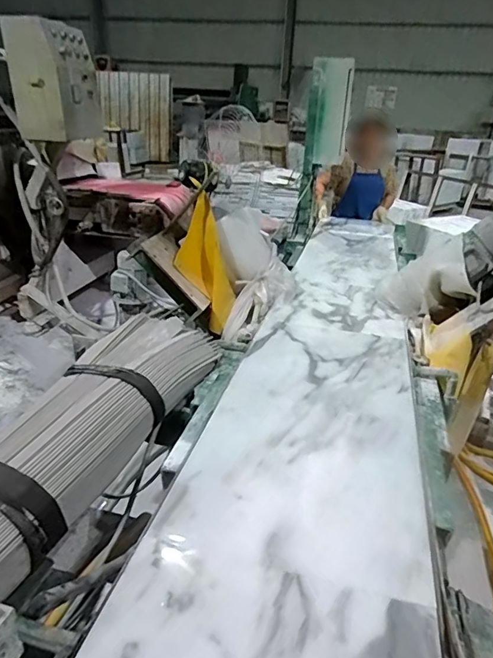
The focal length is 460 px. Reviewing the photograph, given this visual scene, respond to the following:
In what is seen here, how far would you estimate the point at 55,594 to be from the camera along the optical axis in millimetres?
693

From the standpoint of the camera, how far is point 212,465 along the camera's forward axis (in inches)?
35.41

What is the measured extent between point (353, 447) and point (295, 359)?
364mm

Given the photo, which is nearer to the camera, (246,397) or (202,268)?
(246,397)

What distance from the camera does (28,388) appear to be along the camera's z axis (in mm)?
2369

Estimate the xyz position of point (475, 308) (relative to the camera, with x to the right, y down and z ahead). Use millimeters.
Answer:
(710, -61, 1433)

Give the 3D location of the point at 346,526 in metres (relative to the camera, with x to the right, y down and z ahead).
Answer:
(0.170, 0.335, 0.775)

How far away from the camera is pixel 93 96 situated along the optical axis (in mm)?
2503

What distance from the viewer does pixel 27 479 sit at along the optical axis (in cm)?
92.9

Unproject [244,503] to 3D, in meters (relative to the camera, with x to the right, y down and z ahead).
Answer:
(-0.003, 0.310, 0.813)

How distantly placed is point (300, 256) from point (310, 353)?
96.1 centimetres

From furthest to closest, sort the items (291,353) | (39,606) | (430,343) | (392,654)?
(430,343), (291,353), (39,606), (392,654)

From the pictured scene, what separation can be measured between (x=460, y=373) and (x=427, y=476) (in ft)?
1.923

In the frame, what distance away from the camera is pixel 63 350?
269.7 centimetres

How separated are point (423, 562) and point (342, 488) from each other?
0.621 feet

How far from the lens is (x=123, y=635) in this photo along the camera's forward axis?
60.1 cm

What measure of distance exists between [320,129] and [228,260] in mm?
1206

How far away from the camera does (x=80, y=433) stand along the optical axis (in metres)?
1.063

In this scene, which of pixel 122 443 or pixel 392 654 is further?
pixel 122 443

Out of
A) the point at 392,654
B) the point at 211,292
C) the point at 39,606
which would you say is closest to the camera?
the point at 392,654

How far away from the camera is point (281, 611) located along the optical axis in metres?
0.640

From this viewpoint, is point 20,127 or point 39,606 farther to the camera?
point 20,127

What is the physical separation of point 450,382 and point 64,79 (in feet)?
7.516
